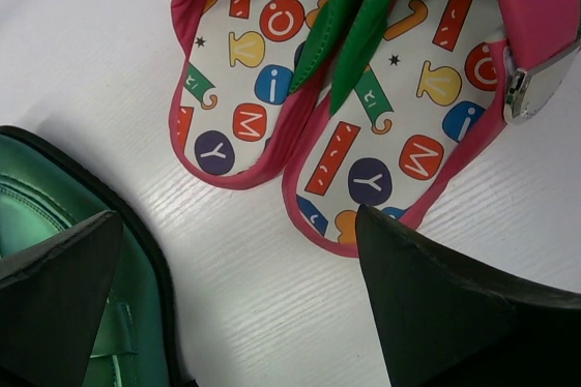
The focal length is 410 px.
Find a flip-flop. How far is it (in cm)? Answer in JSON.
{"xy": [430, 82], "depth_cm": 21.4}
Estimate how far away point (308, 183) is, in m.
0.23
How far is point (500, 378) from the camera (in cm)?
6.5
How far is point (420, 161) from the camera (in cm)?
21.6
